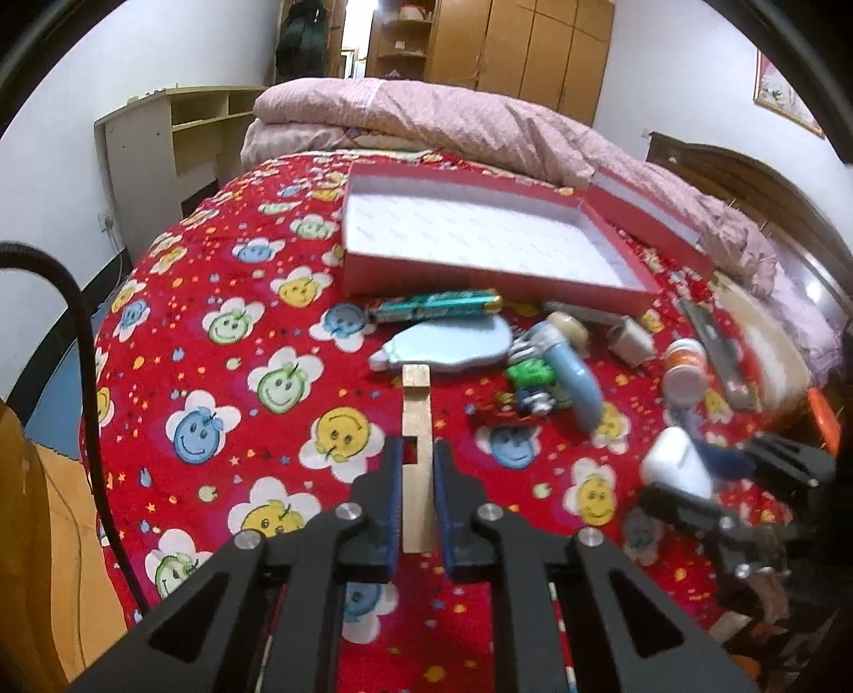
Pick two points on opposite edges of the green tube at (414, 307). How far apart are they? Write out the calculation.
Real size: about 8.1 cm
Opposite edges: (366, 311), (502, 301)
Size in pixels = sqrt((502 - 366)^2 + (311 - 301)^2) = 136 px
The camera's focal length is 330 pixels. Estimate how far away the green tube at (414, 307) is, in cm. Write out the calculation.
Depth = focal length * real size / size in pixels = 330 * 8.1 / 136 = 19.7 cm
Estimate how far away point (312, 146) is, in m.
0.634
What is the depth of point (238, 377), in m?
0.159
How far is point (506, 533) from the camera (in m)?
0.071
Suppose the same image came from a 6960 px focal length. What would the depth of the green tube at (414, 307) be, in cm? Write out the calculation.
Depth = focal length * real size / size in pixels = 6960 * 8.1 / 136 = 414.5 cm
